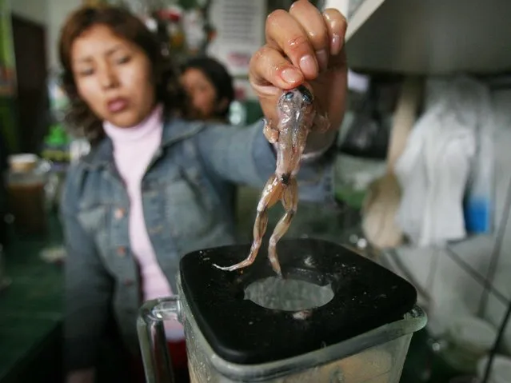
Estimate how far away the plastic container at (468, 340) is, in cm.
64.3
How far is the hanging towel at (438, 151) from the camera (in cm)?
68.7
